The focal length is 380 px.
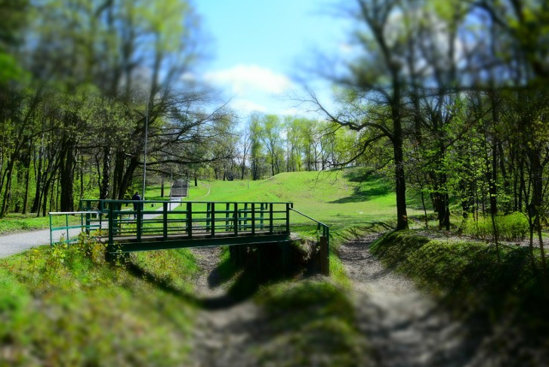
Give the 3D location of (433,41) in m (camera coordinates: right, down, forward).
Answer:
(0.70, -0.62, 1.63)

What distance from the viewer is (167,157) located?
17196 millimetres

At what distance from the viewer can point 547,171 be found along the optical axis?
8.14m

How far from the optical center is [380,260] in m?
14.6

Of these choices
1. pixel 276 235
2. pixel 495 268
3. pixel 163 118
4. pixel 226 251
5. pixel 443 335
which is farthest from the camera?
pixel 226 251

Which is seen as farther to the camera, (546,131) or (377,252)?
(377,252)

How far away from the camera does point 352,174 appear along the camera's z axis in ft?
64.6

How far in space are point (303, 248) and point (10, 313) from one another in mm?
10352

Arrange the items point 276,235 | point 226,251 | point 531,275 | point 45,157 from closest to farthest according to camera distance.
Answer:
point 531,275 < point 276,235 < point 226,251 < point 45,157

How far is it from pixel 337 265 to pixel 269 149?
423 inches

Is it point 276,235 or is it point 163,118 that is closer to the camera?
point 163,118

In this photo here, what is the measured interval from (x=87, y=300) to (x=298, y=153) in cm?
271

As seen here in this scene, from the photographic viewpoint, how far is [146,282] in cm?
477

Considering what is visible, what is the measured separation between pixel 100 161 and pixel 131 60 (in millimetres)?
26287

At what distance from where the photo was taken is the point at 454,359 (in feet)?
4.50

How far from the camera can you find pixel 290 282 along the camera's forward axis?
206 inches

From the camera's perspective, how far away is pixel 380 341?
1.37m

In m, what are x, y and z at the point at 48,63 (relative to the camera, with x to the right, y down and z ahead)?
(-0.89, -0.47, 1.54)

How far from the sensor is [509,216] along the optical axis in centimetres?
1202

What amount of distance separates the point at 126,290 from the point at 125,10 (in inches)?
88.3

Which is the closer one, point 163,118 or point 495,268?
point 163,118

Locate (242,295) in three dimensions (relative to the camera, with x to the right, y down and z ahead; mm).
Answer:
(-160, 571, 1917)

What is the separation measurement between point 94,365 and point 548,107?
3.17 meters
